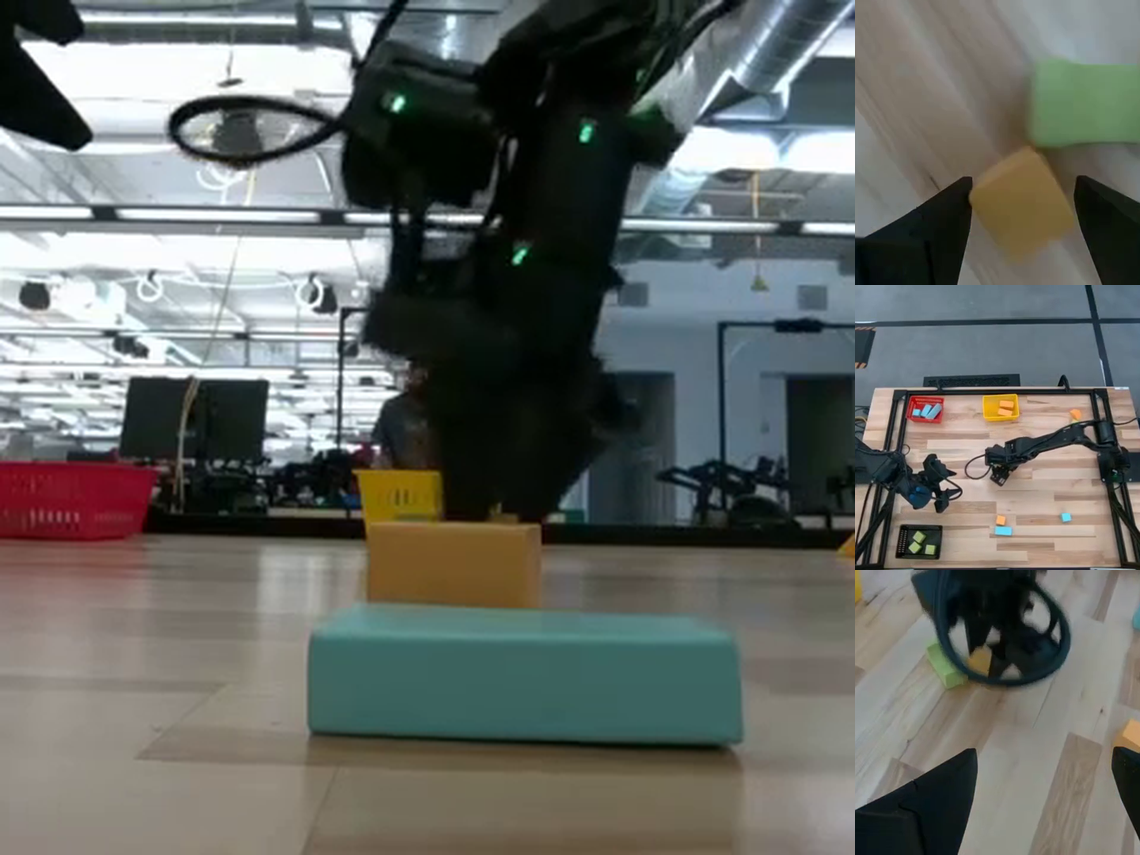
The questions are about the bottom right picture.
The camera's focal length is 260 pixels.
[request] The distance from the gripper fingertips to the orange cube at (977, 660) is what? Reply in plain English.
[reply] Distance is 240 mm.
